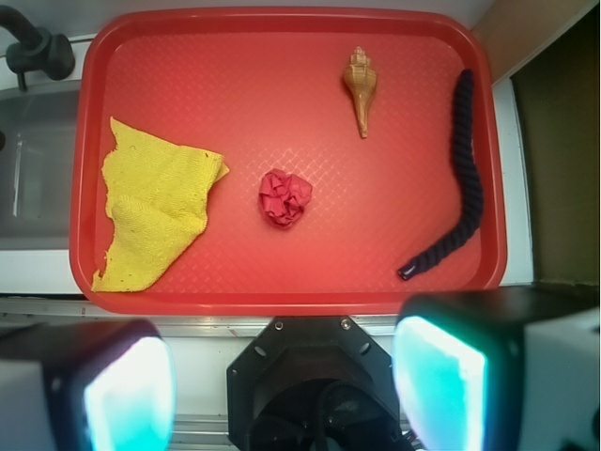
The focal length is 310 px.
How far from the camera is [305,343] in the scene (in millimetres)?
266

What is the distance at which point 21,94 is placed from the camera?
31.0cm

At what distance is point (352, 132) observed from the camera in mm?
305

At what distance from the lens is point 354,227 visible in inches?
11.70

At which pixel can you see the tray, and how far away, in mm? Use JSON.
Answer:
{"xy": [281, 302], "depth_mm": 280}

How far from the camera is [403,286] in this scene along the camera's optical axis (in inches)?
11.57

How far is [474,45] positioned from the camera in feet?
0.968

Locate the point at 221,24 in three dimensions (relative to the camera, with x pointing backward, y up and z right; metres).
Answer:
(-0.303, 0.208, -0.065)

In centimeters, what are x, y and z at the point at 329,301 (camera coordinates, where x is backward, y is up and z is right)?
(-28.0, -6.4, 4.0)

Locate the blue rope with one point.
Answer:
(467, 178)

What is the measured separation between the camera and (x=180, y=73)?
1.007 ft

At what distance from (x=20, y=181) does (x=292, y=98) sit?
29.8 cm

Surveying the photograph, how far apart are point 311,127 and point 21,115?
0.314 metres

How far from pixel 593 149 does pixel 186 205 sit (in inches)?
14.22

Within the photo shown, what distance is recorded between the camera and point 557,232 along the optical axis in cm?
28.0

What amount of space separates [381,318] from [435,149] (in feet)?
0.573
